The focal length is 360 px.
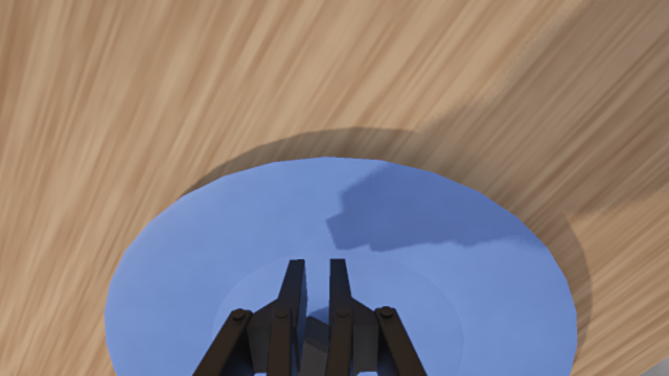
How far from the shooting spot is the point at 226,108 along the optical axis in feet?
0.521

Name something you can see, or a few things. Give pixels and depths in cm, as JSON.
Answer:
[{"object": "plate", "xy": [391, 248], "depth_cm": 17.9}]

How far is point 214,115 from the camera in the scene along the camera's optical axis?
0.160 metres

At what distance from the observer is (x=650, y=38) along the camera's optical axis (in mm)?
141

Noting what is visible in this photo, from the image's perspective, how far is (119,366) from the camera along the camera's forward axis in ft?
0.685

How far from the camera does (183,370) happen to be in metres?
0.218

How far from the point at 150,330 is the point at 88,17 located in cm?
15.9

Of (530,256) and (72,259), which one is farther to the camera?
(72,259)

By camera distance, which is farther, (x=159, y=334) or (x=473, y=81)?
(x=159, y=334)

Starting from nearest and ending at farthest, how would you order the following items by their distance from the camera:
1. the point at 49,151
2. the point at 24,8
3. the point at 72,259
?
the point at 24,8 < the point at 49,151 < the point at 72,259

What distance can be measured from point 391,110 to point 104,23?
0.123 meters

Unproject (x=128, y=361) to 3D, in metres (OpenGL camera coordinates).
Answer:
(-0.120, -0.101, -0.208)

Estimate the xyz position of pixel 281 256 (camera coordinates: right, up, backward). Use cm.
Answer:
(-2.7, -3.6, -18.6)

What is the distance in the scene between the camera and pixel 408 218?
0.166 m

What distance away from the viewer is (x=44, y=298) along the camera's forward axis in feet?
0.689

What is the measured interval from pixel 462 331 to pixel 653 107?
0.466ft

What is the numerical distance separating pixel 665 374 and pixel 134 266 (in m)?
1.750

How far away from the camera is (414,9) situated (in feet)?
0.459
